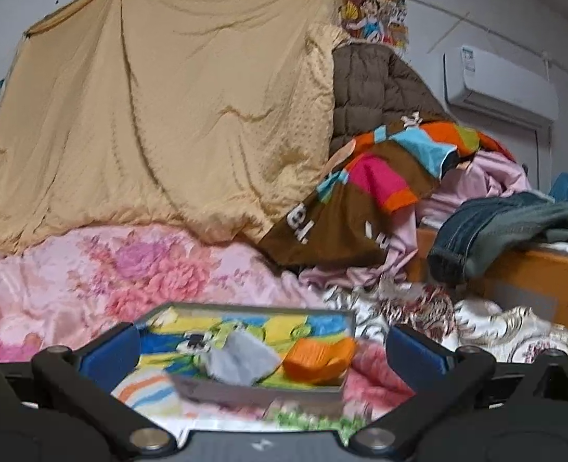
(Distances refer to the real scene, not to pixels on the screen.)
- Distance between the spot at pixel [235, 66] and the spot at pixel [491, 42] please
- About 60.6 in.
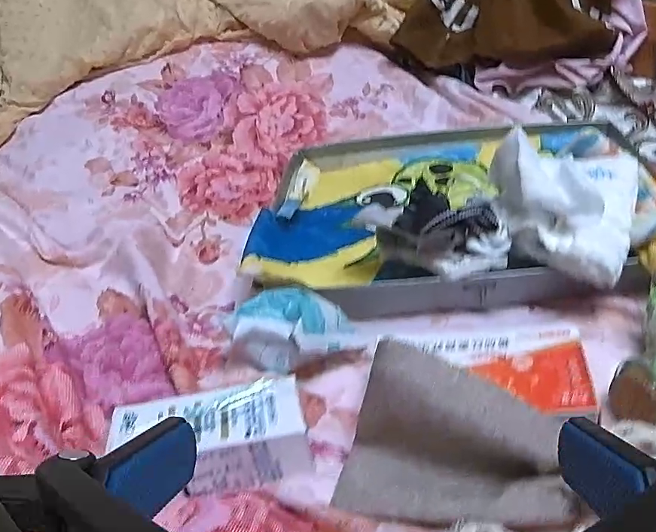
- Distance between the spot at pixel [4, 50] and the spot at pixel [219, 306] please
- About 24.7 in.
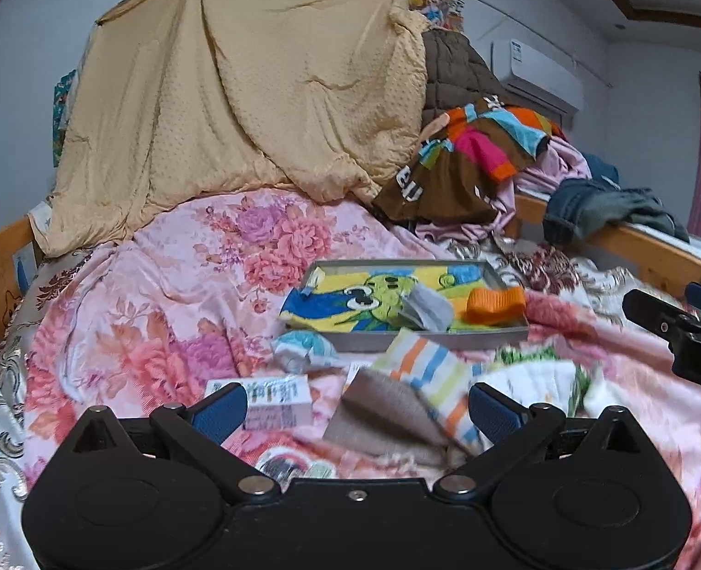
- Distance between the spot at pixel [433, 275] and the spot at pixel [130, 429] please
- About 25.2 in.
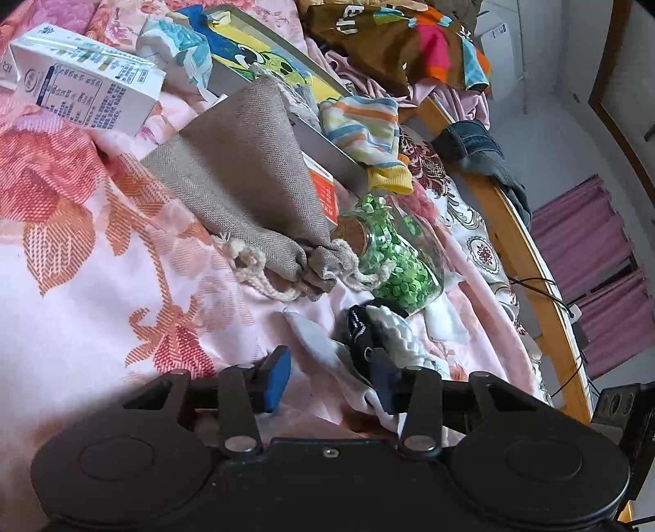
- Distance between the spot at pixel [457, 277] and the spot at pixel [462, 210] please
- About 9.6 in.
